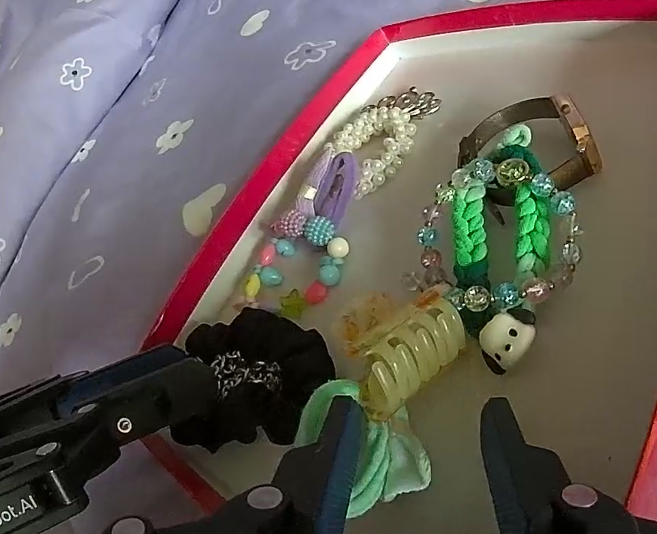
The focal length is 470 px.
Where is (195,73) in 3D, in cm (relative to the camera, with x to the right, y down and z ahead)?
(-14.9, -20.5, 45.6)

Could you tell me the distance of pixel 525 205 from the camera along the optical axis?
143 millimetres

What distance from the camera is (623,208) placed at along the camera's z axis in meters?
0.140

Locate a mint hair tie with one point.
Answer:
[386, 452]

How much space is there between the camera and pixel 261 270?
227 mm

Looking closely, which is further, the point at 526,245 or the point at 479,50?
the point at 479,50

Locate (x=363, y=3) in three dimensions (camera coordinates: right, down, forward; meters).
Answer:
(0.021, -0.227, 0.355)

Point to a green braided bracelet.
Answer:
(499,239)

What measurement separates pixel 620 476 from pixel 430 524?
57 millimetres

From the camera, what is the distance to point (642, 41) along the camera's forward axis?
0.574 feet

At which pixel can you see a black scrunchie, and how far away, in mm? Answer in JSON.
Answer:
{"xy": [262, 359], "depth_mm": 183}

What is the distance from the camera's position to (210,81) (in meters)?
0.422

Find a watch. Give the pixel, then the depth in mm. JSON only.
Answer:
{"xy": [548, 134], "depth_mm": 180}

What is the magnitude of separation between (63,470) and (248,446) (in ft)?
0.276

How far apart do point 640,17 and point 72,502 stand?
0.305 meters

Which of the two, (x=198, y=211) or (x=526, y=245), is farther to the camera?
(x=198, y=211)

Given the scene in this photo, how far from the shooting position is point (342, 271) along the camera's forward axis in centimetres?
20.5

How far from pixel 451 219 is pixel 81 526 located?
0.237 meters

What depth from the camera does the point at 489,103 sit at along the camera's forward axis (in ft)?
0.708

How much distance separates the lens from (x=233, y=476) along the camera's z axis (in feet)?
0.553

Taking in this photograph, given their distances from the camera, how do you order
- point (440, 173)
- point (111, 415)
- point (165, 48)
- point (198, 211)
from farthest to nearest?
point (165, 48), point (198, 211), point (440, 173), point (111, 415)
